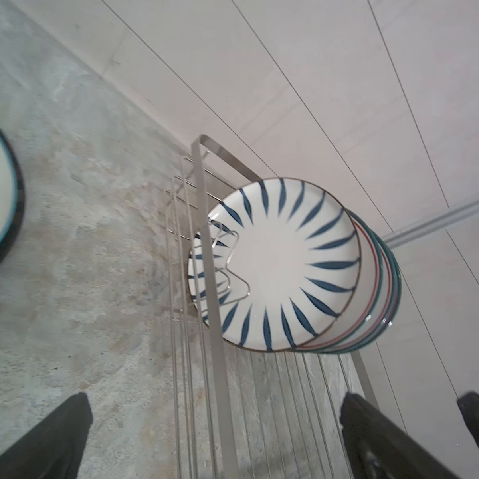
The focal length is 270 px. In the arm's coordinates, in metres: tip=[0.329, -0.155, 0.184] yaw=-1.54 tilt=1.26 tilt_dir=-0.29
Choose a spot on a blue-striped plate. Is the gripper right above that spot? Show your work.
Blue-striped plate: pixel (287, 246)
Spot straight below the gripper: (39, 447)
Gap right in the picture: about 0.158 m
Gap up in the picture: about 0.181 m
Picture right, in the arm's axes = (cos(yaw), sin(yaw)) = (cos(-1.54), sin(-1.54)) = (0.031, -1.000)
Picture up, in the arm's axes = (-sin(yaw), cos(yaw)) = (1.000, 0.031)
Move = gap right * picture right + gap up * picture up = 0.158 * (0.031, -1.000) + 0.181 * (1.000, 0.031) = (0.186, -0.152) m
New position = tip + move = (0.329, -0.155) + (0.186, -0.152) = (0.515, -0.307) m
Distance to move = sqrt(0.186^2 + (-0.152)^2) = 0.240 m
Lined up (within 0.02 m)? 0.240 >= 0.02, so no
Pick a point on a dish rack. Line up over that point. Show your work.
Dish rack: pixel (256, 404)
Spot straight below the gripper: (39, 447)
Gap right in the picture: about 0.255 m
Gap up in the picture: about 0.057 m
Picture right, in the arm's axes = (cos(yaw), sin(yaw)) = (cos(-1.54), sin(-1.54)) = (0.031, -1.000)
Picture up, in the arm's axes = (-sin(yaw), cos(yaw)) = (1.000, 0.031)
Move = gap right * picture right + gap up * picture up = 0.255 * (0.031, -1.000) + 0.057 * (1.000, 0.031) = (0.065, -0.253) m
New position = tip + move = (0.329, -0.155) + (0.065, -0.253) = (0.394, -0.408) m
Distance to move = sqrt(0.065^2 + (-0.253)^2) = 0.261 m
Lined up to begin with (within 0.02 m)? 0.261 >= 0.02, so no
